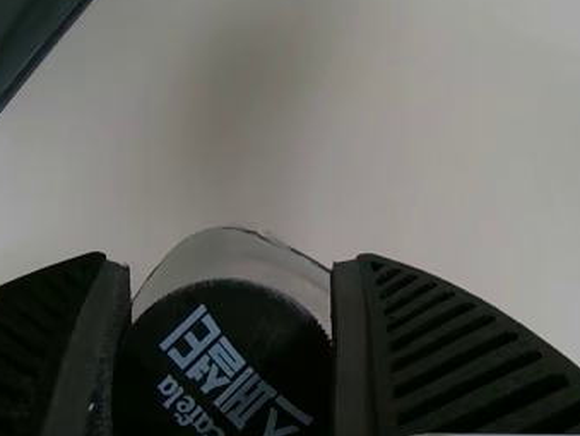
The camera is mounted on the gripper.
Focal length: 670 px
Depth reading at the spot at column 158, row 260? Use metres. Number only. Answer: 0.345
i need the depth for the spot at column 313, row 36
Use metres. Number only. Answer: 0.386
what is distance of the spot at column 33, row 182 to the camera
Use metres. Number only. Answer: 0.358
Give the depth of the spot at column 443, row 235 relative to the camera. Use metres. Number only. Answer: 0.352
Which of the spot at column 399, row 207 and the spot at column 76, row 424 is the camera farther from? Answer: spot at column 399, row 207
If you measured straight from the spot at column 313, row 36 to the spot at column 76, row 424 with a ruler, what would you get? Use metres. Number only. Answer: 0.332
